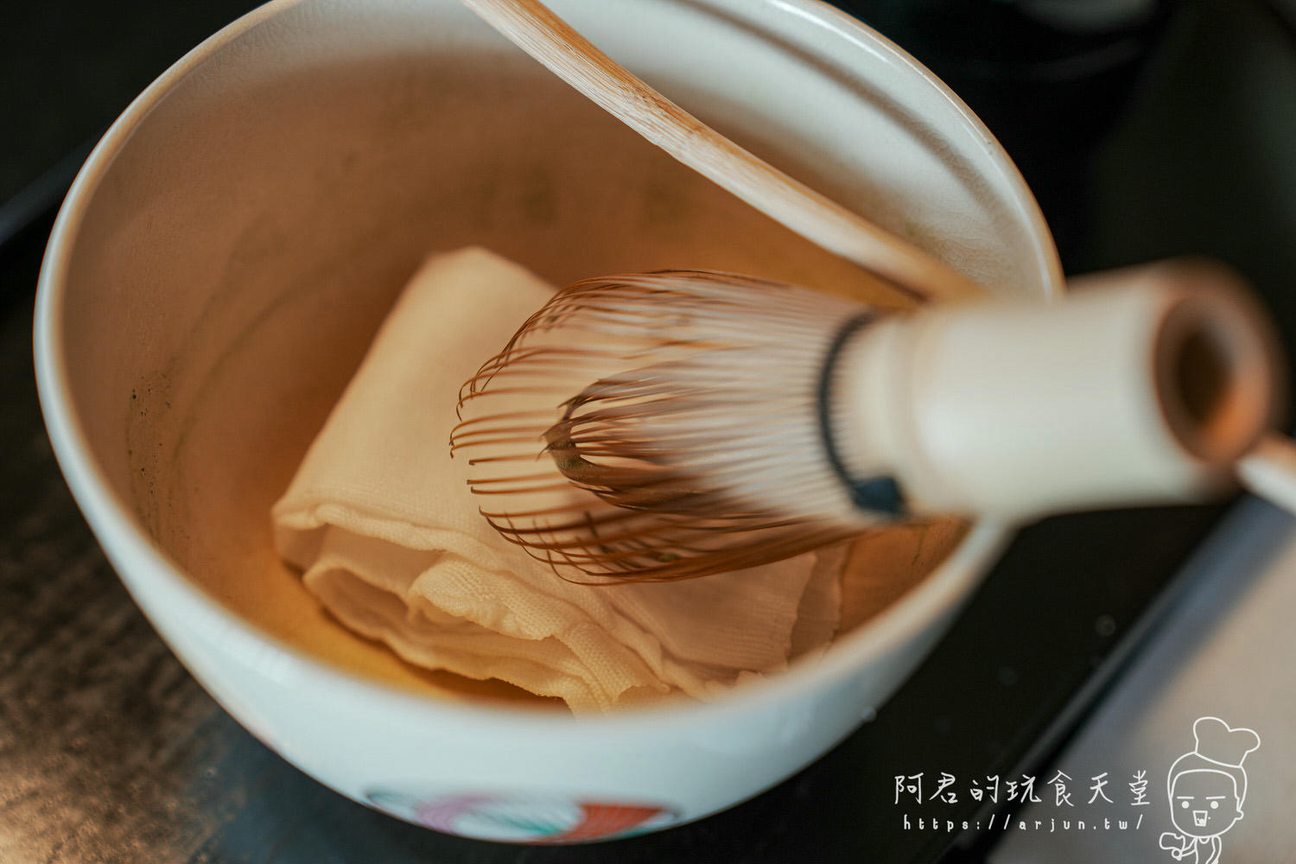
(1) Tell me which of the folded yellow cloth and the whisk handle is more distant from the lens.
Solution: I think the folded yellow cloth.
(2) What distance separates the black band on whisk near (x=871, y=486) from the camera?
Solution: Approximately 17.4cm.
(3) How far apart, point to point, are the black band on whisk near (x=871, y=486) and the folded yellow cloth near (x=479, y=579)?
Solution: They're about 7.3cm apart.
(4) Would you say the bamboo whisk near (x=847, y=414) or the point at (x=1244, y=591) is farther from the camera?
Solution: Probably the point at (x=1244, y=591).
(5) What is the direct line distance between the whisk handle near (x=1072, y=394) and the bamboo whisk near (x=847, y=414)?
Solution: About 3.3cm apart.
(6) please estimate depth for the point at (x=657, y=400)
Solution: That's 20.6cm.
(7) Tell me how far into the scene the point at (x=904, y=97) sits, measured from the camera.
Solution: Its depth is about 21.5cm.
